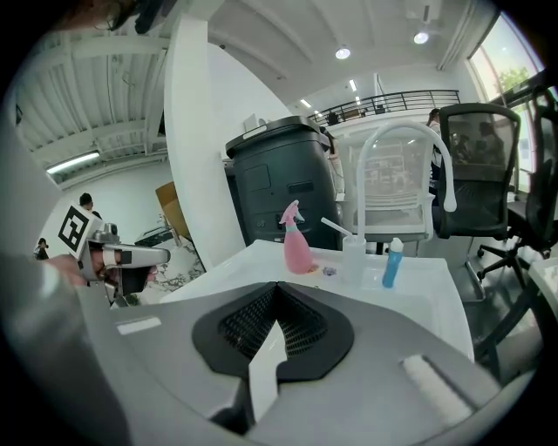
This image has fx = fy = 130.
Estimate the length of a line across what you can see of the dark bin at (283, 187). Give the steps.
True size ≈ 52.9 cm
Edge pixels: (237, 192), (332, 180)
Size in pixels = √((332 - 237)² + (192 - 180)²) = 96 px
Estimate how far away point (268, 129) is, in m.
0.507
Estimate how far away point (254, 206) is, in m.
0.726
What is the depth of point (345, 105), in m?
4.131
